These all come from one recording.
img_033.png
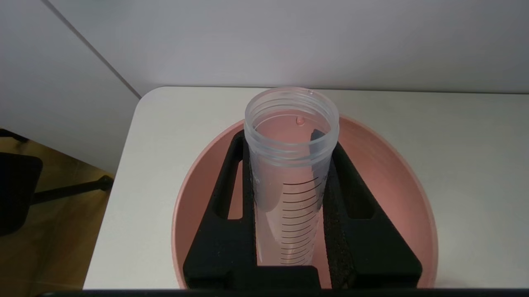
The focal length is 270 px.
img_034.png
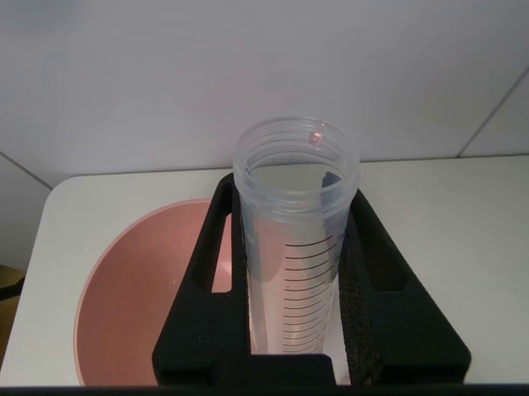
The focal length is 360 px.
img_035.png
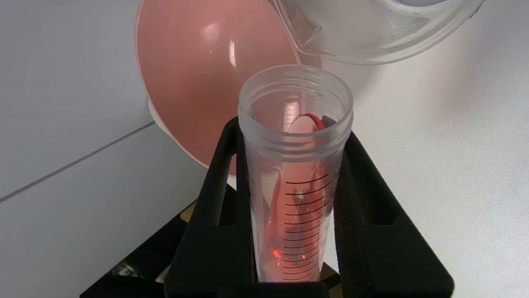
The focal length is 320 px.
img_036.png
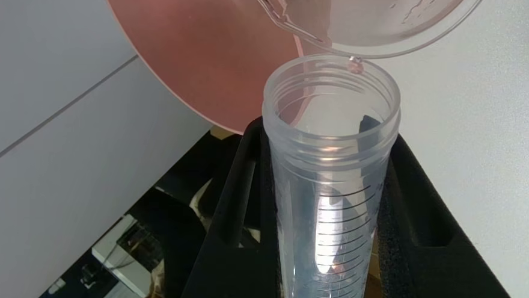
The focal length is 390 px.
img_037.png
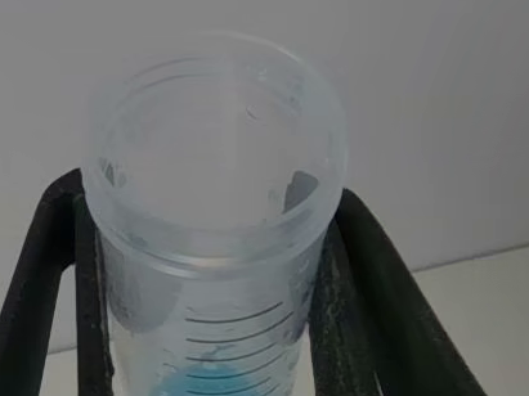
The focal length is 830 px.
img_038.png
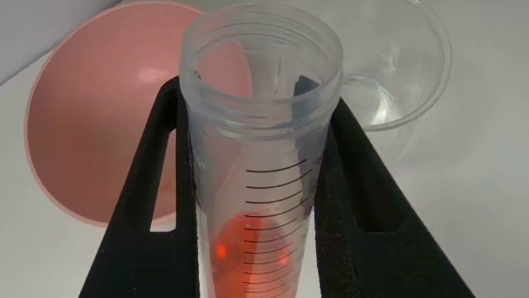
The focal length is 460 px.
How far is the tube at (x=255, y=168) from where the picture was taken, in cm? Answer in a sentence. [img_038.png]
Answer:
The distance from the camera to the tube at (x=255, y=168) is 10.2cm.
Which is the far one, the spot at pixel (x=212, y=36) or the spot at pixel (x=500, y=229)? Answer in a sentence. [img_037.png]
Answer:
Between the spot at pixel (x=212, y=36) and the spot at pixel (x=500, y=229), the greater distance from the camera belongs to the spot at pixel (x=500, y=229).
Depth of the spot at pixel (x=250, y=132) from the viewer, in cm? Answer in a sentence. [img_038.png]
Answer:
The camera sees the spot at pixel (x=250, y=132) at a depth of 9.6cm.
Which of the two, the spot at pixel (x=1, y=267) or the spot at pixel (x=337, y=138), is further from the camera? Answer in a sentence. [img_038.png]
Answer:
Comparing the spot at pixel (x=1, y=267) with the spot at pixel (x=337, y=138), the object at greater depth is the spot at pixel (x=1, y=267).
